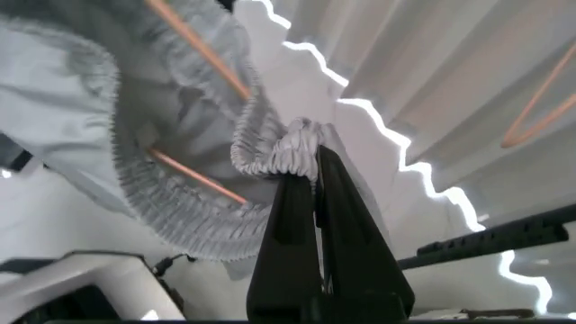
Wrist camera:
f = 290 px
I want to know how far pixel (469, 25) is from the camera. [centimeters] A rough figure will do. Answer in JSON. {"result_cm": 88}
delta depth pixel (539, 274) vs pixel (150, 291)? [centimeters] A rough figure will do. Answer in JSON. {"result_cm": 45}
Give the depth of pixel (114, 224) relative to the camera. [centimeters] A rough figure will do. Answer in JSON. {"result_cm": 94}
Of pixel (192, 281) and pixel (478, 292), which sits deeper in the scene? Answer in JSON. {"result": "pixel (478, 292)"}
